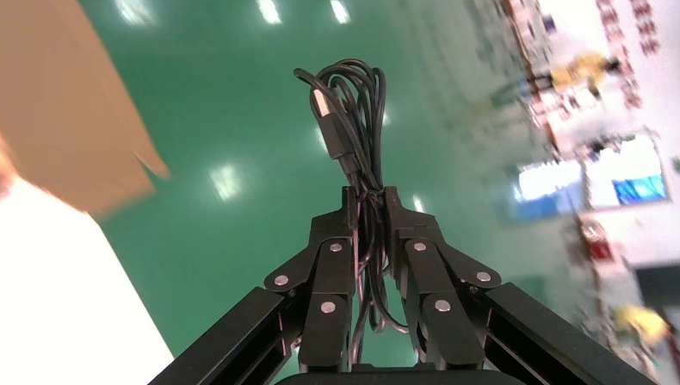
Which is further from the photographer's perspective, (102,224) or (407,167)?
(407,167)

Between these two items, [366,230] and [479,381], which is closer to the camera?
[479,381]

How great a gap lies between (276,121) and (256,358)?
58.6 cm

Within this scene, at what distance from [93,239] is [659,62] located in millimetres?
4584

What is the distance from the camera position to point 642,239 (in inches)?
153.89

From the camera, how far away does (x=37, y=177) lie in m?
0.352

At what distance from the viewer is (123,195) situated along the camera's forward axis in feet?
1.349

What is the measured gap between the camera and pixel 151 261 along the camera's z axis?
41.8 centimetres

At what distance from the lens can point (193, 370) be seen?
7.4 cm

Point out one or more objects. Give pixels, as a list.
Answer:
- bundled black cord (352, 107)

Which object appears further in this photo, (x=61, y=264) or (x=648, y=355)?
(x=648, y=355)

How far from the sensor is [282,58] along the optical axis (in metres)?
0.703

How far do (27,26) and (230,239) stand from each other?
0.309 metres

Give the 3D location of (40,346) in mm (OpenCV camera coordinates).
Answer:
(-256, 132, 322)

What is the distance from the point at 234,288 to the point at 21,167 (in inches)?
10.22

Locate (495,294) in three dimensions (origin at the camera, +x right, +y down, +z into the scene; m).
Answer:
(0.039, 0.026, 0.094)

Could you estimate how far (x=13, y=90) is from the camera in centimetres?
35.3

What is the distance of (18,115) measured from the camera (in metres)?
0.352
